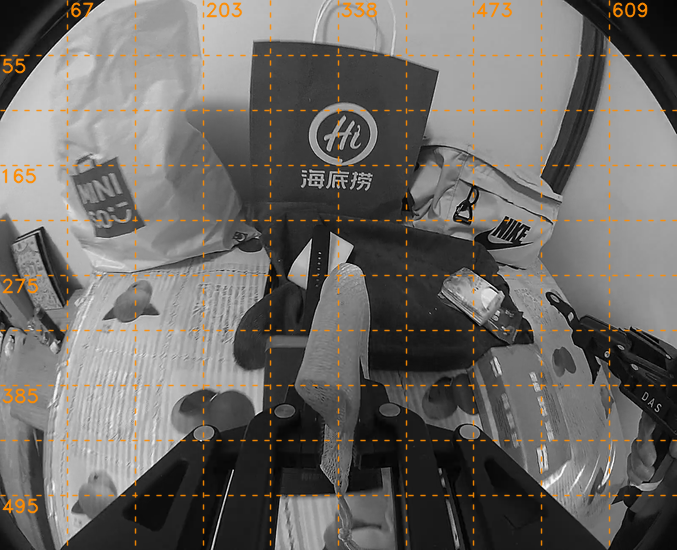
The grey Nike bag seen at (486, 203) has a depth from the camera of 34.3 cm.
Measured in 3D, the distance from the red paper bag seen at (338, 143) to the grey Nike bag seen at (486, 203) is 24.6 cm.
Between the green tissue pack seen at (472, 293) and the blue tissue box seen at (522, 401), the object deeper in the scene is the green tissue pack.
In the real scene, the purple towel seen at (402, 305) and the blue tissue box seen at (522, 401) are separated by 18.4 cm, point to point.
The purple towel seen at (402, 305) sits 31.4 cm from the camera.
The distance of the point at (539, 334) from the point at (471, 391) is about 19.8 cm.
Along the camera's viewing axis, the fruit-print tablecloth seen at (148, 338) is 23.1 cm out.
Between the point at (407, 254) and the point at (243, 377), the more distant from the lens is the point at (407, 254).
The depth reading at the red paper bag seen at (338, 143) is 28.3 cm.
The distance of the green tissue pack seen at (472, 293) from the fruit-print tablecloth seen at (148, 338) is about 38.6 cm.
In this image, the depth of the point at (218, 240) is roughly 30.4 cm.
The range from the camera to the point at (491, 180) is 32.4 cm.
